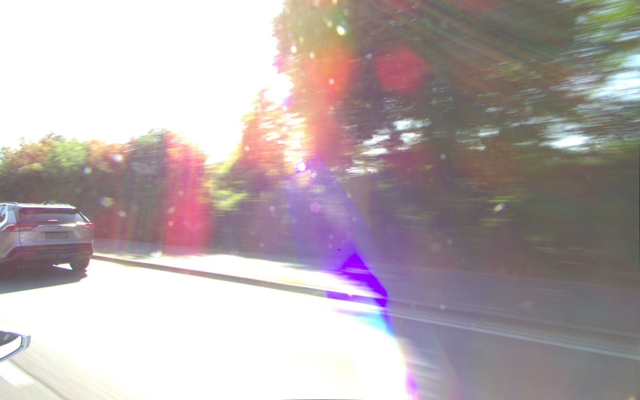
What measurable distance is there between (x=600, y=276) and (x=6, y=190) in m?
32.1

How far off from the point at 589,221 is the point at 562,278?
53.5 inches

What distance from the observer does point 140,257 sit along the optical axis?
9.90m

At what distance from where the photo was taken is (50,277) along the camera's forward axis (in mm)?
7369

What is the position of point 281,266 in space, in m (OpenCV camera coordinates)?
(-0.96, 1.45, 8.10)

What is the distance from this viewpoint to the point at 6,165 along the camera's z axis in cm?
2324

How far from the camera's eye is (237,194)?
42.1ft

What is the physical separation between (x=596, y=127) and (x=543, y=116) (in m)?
2.89

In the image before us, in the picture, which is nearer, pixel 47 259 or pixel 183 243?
pixel 47 259

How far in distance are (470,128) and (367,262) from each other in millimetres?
3884

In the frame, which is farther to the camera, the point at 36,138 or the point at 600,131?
the point at 36,138

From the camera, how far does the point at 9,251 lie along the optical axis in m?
6.58

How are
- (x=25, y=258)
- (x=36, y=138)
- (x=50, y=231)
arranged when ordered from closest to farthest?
1. (x=50, y=231)
2. (x=25, y=258)
3. (x=36, y=138)

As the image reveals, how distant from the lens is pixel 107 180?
16187 millimetres

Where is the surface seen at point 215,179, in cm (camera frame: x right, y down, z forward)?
(-455, -110, 1416)

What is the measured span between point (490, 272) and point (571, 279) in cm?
140

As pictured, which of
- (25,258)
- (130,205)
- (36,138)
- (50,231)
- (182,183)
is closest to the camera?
(50,231)

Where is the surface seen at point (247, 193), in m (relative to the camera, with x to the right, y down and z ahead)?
(-2.62, -0.44, 11.69)

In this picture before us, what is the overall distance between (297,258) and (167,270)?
340 cm

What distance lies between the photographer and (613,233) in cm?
670

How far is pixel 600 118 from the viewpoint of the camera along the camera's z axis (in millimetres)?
8526

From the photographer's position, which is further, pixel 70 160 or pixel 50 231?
pixel 70 160

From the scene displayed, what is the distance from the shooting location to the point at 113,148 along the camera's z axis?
1498 centimetres
